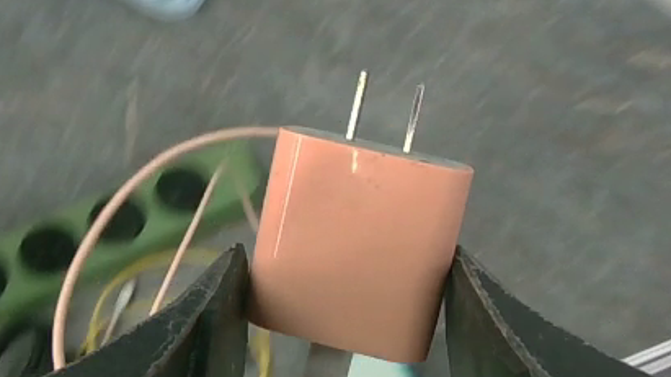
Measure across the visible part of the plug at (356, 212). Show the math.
True size ≈ 4.2 cm
Edges: (266, 190), (458, 238)
Size in pixels = √((458 − 266)² + (238 − 190)²) = 198 px
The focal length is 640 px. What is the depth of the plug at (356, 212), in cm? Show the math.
Distance from the camera = focal length × true size / size in pixels = 640 × 4.2 / 198 = 13.6 cm
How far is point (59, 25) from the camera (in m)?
0.502
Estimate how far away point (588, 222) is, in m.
0.452
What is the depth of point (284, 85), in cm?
48.7
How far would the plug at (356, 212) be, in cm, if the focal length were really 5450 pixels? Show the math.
Distance from the camera = focal length × true size / size in pixels = 5450 × 4.2 / 198 = 115.6 cm
